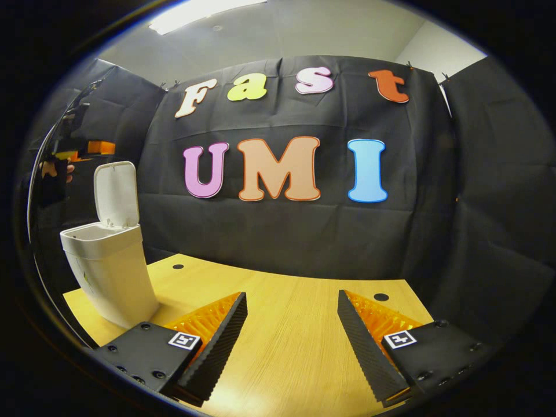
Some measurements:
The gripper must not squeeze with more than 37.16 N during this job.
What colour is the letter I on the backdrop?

Light blue

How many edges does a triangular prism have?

A triangular prism has nine edges.

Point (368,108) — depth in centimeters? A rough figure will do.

67

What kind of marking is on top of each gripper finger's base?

A square black-and-white marker

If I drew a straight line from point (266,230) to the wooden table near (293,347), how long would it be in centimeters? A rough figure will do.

56

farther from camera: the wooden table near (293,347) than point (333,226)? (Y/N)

N

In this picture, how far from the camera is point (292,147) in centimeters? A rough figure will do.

77

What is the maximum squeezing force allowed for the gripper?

The maximum squeezing force allowed is 37.16 N.

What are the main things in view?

There is a wooden table, a white bin with its lid up, colourful letters on a black cloth, and two gripper fingers.

